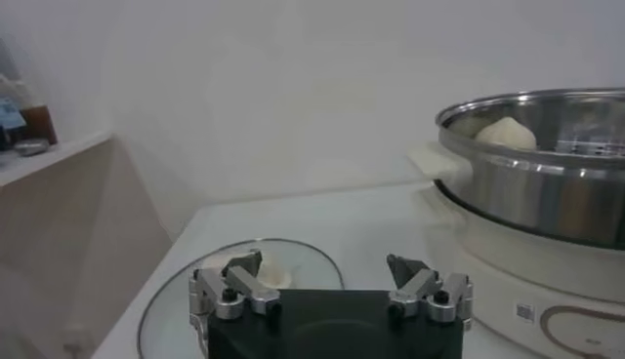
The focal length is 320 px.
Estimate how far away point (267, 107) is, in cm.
69.7
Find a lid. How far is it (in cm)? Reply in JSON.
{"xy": [312, 268], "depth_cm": 51.1}
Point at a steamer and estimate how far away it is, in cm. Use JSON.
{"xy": [547, 184], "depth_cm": 25.3}
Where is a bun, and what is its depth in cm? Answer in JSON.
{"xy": [505, 134], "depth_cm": 42.2}
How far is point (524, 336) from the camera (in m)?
0.321
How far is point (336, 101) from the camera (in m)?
0.684
